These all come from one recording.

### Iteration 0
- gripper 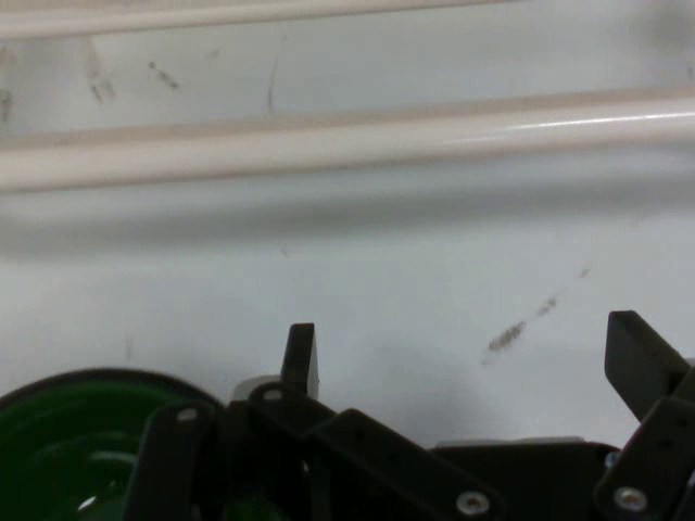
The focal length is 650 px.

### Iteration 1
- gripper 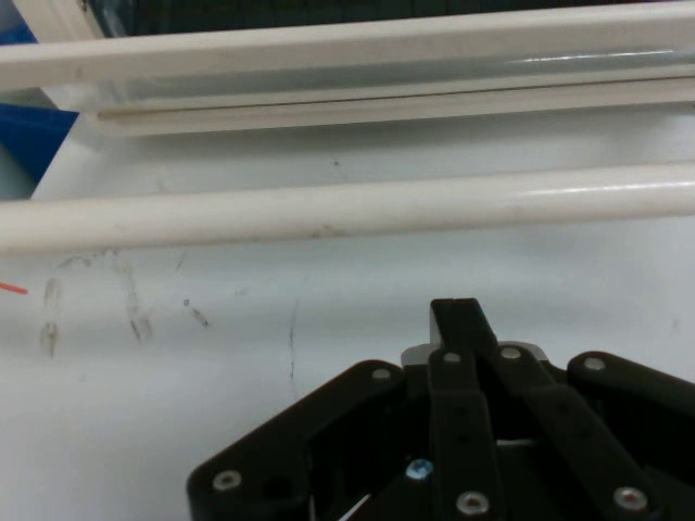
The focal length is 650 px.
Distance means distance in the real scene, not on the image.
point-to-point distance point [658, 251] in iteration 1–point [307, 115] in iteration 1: 0.239 m.
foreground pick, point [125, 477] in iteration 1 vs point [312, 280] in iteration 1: Point [125, 477] in iteration 1.
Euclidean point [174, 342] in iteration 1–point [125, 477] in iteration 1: 0.081 m.
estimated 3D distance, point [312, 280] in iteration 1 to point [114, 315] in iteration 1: 0.126 m.
